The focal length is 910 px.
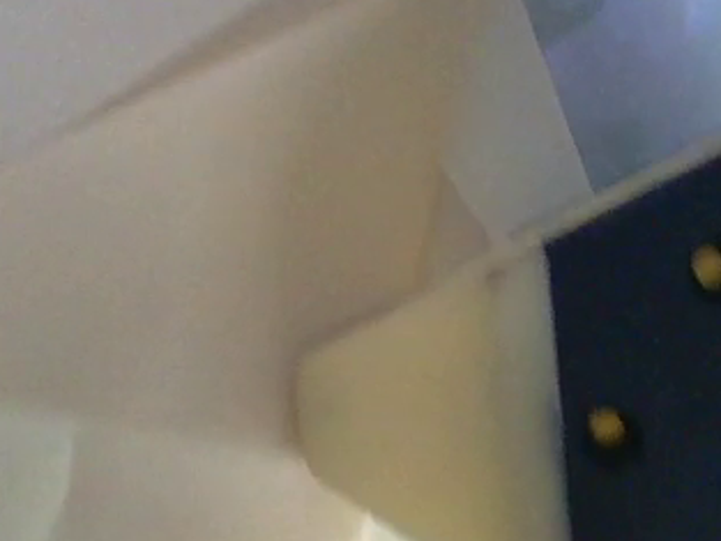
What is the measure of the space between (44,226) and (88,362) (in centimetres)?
1.4

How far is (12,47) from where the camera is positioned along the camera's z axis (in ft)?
0.30

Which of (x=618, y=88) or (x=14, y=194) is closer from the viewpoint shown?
(x=14, y=194)

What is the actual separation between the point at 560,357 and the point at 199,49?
0.05 meters

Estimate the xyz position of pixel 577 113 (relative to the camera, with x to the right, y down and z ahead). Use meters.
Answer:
(0.033, -0.024, 0.136)

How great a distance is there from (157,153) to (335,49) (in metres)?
0.03

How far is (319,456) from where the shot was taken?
104mm

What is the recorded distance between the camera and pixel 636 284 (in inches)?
2.96

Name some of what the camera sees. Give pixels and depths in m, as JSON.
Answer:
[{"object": "sheet", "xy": [148, 334], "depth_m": 0.099}]

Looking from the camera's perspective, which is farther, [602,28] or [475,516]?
[602,28]

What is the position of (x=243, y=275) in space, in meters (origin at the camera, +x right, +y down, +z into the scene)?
(-0.013, 0.001, 0.105)

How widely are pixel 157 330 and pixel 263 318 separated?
0.042 feet

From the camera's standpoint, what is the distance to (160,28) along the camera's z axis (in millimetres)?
99

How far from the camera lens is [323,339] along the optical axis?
0.366 feet

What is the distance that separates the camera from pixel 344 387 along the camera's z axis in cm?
9.8

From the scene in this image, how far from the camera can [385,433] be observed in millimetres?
93

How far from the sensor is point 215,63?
0.338 ft

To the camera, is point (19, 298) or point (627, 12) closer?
point (19, 298)
